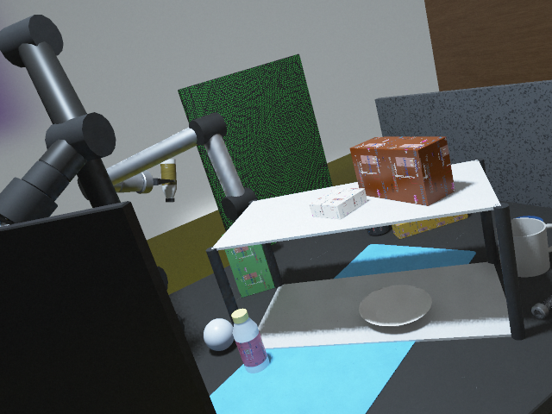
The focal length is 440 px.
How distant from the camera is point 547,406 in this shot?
62.2 centimetres

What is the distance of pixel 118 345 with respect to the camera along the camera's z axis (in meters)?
0.272

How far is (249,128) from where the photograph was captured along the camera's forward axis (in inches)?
93.19

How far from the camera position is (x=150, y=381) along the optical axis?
0.276 meters

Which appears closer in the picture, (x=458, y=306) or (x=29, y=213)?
(x=29, y=213)

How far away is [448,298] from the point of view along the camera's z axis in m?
0.888

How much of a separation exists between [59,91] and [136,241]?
0.644 metres

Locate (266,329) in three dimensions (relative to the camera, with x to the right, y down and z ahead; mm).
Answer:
(-20, 267, 969)

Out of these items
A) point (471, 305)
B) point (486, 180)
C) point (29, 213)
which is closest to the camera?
point (29, 213)

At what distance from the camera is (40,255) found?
262 millimetres

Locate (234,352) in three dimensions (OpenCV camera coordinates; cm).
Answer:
(-8.8, 30.5, 93.1)

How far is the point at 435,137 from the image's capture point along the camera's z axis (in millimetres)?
760

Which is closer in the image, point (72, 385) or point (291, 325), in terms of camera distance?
point (72, 385)

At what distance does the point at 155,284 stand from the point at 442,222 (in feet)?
3.583

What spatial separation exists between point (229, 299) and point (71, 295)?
0.618 m

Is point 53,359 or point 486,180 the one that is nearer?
point 53,359

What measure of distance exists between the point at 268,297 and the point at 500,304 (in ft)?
1.710

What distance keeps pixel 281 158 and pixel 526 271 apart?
171.3 centimetres

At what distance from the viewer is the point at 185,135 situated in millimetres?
1199

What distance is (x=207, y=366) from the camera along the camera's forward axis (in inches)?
35.78

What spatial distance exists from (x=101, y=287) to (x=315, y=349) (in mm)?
669

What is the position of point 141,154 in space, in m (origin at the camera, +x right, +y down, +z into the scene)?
(-0.380, -0.147, 1.246)

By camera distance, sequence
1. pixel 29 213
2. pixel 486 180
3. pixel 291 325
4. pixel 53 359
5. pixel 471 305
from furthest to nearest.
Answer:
1. pixel 291 325
2. pixel 471 305
3. pixel 486 180
4. pixel 29 213
5. pixel 53 359
